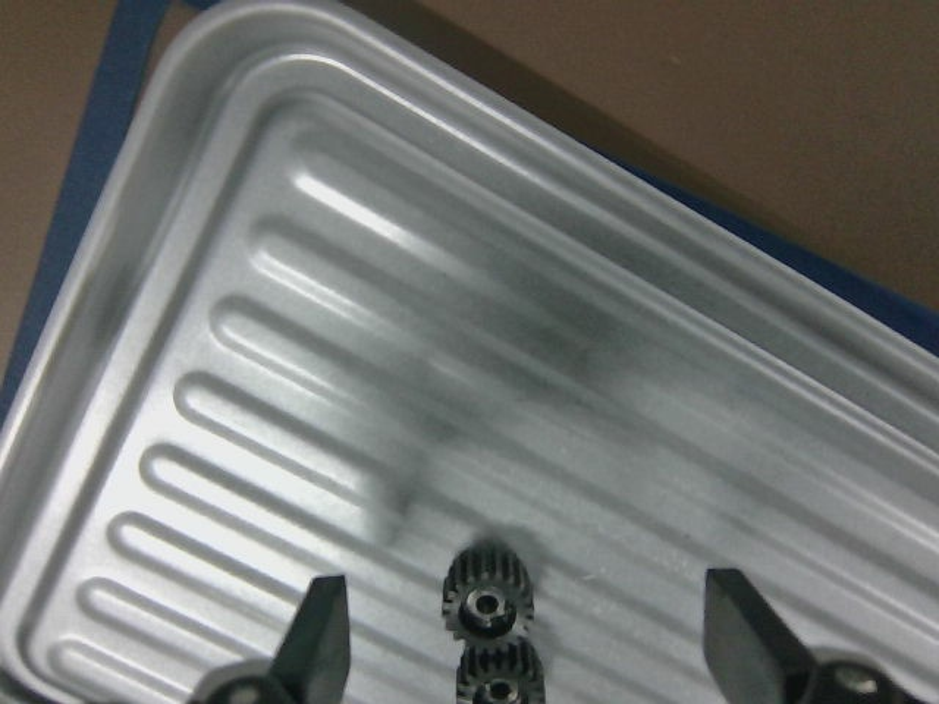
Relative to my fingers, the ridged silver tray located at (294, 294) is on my left.
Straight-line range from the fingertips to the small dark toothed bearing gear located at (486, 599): 0.9 centimetres.
